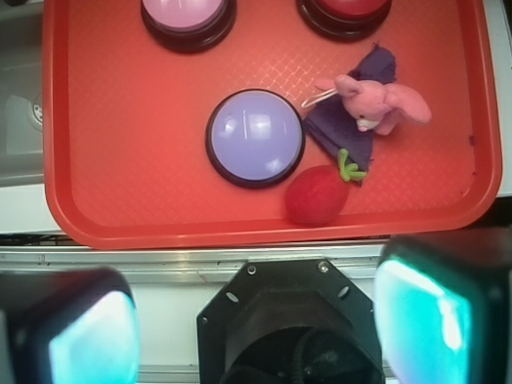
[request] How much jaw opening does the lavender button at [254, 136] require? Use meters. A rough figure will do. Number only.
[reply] 0.08
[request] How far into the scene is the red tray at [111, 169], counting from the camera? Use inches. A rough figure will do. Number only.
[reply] 11
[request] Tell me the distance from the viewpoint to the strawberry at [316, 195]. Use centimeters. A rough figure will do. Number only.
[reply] 25
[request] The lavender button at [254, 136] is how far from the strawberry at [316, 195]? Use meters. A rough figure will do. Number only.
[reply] 0.07
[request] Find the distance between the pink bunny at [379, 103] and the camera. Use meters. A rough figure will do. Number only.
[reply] 0.25
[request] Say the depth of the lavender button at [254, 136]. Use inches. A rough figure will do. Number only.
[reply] 10
